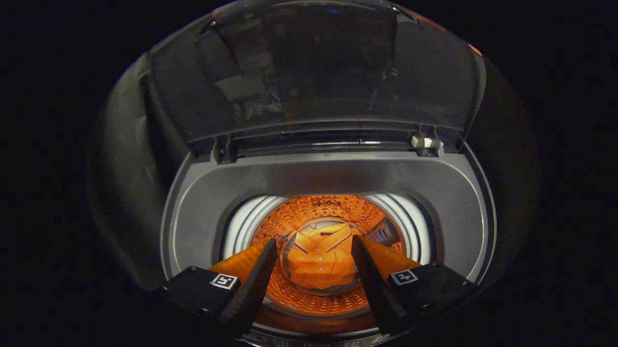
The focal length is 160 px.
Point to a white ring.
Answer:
(241, 227)

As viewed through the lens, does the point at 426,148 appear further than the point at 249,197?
No

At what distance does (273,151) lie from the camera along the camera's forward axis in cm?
16.5

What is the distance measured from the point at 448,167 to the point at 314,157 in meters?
0.15

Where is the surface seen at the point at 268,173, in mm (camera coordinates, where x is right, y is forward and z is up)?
(-49, 164, 8)

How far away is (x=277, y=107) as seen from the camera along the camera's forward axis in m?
0.13

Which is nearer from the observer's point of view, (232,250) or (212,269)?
(212,269)

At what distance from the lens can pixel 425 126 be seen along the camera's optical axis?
12.8 centimetres

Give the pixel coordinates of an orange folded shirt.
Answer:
(320, 263)

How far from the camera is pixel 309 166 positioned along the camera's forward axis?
0.15 metres

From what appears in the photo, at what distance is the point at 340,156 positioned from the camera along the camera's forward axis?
0.478 ft

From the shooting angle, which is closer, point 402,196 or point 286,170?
point 286,170

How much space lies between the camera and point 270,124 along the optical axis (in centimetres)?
14.4

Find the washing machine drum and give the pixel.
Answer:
[294, 217]

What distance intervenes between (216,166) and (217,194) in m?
0.04

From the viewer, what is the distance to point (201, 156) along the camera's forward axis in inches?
6.76

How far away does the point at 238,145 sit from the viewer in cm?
16.5

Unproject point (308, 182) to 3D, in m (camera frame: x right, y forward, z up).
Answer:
(-0.006, 0.179, -0.004)

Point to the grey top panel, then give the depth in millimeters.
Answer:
[333,176], 166 millimeters

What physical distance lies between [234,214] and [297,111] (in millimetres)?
184

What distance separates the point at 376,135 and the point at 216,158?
179mm
